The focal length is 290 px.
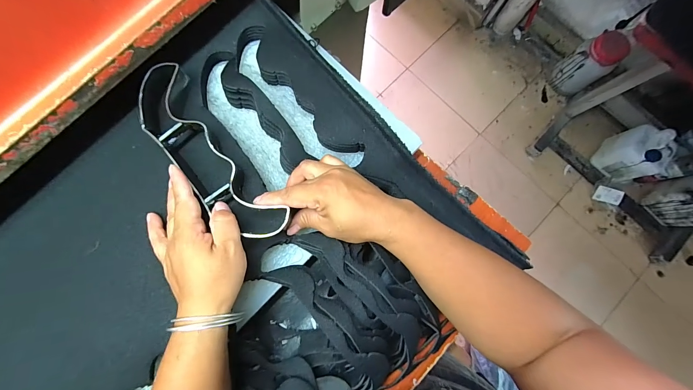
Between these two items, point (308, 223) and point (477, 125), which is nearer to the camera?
point (308, 223)

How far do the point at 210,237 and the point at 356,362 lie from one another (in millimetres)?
183

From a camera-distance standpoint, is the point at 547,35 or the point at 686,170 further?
the point at 547,35

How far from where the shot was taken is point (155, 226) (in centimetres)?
31.7

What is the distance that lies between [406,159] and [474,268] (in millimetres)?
135

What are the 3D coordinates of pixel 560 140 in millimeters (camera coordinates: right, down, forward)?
(1030, -262, 1407)

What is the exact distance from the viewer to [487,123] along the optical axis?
146.5 cm

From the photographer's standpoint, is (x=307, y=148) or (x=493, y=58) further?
(x=493, y=58)

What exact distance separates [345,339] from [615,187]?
66.30 inches

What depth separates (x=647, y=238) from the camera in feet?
4.533

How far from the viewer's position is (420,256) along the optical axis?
0.956 ft

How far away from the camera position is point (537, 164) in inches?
56.16

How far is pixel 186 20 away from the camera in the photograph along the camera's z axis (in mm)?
310

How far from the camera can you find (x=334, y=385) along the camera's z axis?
320 millimetres

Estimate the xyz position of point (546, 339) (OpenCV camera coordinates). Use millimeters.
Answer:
(182, 132, 266)

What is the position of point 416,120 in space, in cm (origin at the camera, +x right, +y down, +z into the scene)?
(35.6, -37.8, 149.2)

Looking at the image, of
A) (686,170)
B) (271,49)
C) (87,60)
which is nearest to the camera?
(87,60)

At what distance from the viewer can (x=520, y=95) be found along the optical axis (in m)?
1.484

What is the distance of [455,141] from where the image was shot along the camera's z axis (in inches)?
57.61

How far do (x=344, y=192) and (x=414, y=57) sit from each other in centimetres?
144.7

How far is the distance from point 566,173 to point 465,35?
84.8 cm

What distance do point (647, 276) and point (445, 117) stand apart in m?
1.216

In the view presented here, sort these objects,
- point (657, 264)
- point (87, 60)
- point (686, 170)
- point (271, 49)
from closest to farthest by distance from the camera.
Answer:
point (87, 60)
point (271, 49)
point (686, 170)
point (657, 264)
